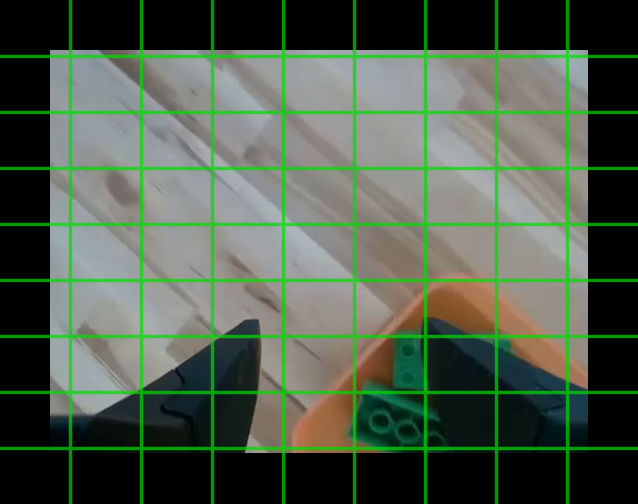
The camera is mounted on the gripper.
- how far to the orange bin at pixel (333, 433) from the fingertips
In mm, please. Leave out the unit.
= 176
